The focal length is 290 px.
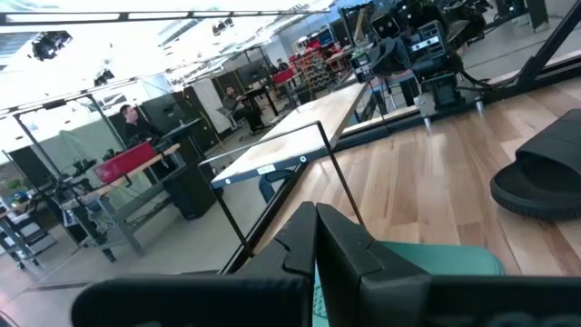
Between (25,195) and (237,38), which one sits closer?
(25,195)

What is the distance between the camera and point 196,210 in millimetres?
3335

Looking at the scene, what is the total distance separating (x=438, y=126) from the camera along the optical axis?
657 mm

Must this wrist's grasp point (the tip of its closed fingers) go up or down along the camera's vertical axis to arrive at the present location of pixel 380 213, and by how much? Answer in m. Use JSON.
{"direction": "down", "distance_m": 0.054}

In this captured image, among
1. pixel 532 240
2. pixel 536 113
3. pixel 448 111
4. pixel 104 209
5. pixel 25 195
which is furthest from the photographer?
pixel 25 195

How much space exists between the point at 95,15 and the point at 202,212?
235.5cm

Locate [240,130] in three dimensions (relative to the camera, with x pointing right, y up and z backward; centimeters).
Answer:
(-76.0, 52.4, -425.2)

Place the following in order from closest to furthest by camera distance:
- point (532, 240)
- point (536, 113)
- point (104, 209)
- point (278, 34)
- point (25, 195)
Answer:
point (532, 240) → point (536, 113) → point (104, 209) → point (25, 195) → point (278, 34)

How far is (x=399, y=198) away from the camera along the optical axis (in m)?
0.466

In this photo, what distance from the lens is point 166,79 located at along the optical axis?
13.591 ft

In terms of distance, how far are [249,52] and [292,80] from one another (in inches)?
37.36

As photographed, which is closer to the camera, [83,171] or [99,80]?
[83,171]

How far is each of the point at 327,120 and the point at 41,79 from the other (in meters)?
4.488

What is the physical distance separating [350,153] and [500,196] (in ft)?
1.462

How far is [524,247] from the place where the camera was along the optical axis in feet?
0.946

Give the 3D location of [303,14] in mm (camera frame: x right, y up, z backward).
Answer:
(158, 2196, -4240)

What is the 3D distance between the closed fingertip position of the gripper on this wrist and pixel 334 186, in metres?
0.518

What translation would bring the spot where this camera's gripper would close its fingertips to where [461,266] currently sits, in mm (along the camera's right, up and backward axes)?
(145, -73, -158)

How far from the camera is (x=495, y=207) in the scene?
13.94 inches

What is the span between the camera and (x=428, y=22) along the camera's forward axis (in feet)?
1.542

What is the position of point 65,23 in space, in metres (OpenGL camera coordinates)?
(-2.216, 1.400, -2.840)

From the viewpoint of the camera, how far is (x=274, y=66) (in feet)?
13.983

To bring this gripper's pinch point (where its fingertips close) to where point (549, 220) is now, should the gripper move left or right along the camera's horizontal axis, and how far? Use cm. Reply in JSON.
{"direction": "right", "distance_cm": 25.7}

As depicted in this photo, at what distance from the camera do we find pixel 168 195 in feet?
11.974

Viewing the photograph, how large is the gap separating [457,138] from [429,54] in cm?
18.3

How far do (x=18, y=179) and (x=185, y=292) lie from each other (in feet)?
15.123

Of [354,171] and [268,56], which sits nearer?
[354,171]
